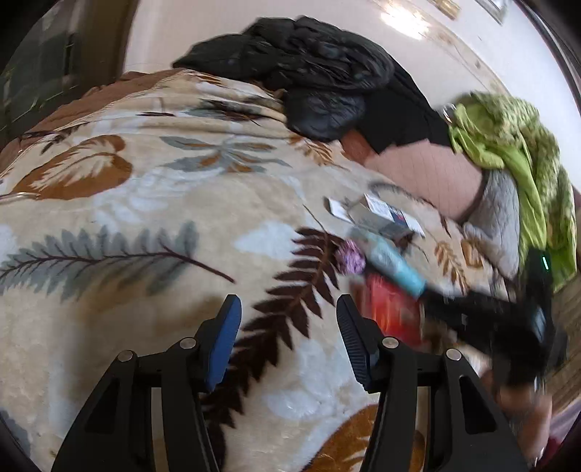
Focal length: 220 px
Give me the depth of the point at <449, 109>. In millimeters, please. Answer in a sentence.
The distance between the lens and the point at <449, 109> is 457 millimetres.

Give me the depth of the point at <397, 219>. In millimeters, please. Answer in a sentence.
The distance between the lens and the point at <397, 219> is 268 millimetres.

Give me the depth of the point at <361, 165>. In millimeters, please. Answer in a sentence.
The distance between the lens and the point at <361, 165> is 462 millimetres.

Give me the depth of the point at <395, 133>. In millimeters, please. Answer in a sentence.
The distance between the lens and the point at <395, 133> is 452 millimetres.

